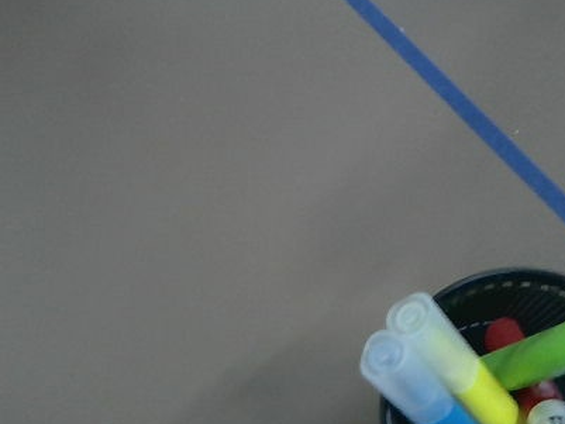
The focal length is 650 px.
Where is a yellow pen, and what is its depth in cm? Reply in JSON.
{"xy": [417, 320], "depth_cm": 19.8}
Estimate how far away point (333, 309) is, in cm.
31.4
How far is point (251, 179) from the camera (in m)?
0.341
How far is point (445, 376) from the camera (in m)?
0.204
